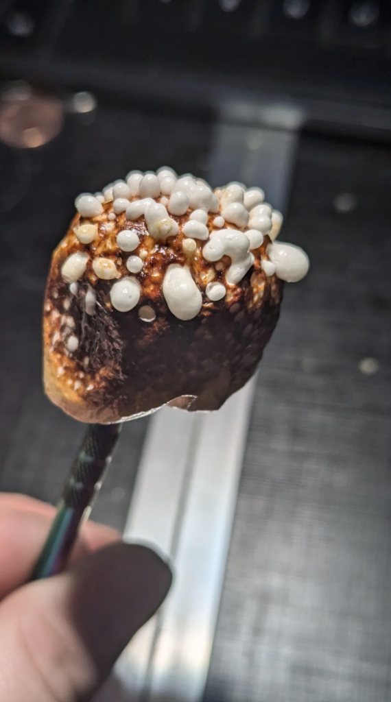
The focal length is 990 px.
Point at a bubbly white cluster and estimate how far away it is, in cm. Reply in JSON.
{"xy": [217, 238], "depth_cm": 11.2}
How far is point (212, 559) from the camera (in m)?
0.187
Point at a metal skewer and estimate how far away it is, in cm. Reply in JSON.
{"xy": [78, 496], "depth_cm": 14.2}
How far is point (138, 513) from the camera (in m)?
0.189
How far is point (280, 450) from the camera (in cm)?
20.1
